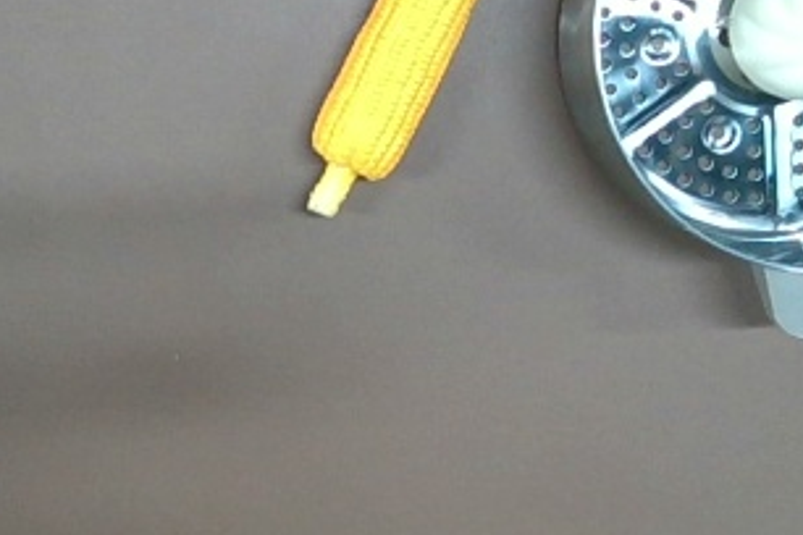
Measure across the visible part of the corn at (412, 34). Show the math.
Physical size ≈ 4.8 cm
Edges: (371, 14), (453, 55)
Size in the image = √((453 - 371)² + (55 - 14)²) = 92 px
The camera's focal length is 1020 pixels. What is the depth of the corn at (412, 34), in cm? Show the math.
Distance from the camera = focal length · physical size / size in the image = 1020 · 4.8 / 92 = 53.2 cm
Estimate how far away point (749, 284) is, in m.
0.59
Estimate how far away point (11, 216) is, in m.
0.59
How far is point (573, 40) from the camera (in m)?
0.52
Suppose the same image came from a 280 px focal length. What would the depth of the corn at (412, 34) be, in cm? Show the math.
Distance from the camera = focal length · physical size / size in the image = 280 · 4.8 / 92 = 14.6 cm
